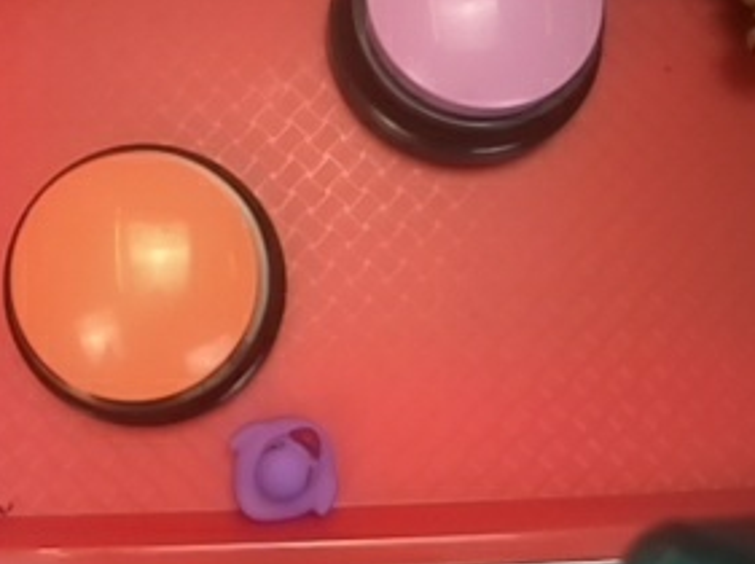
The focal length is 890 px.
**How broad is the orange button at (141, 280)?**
I'd put it at 0.081 meters.

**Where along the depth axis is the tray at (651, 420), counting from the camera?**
Depth: 0.286 meters.

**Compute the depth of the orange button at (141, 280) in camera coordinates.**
The orange button at (141, 280) sits about 0.254 meters away.

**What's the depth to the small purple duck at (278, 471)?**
It's 0.266 meters away.

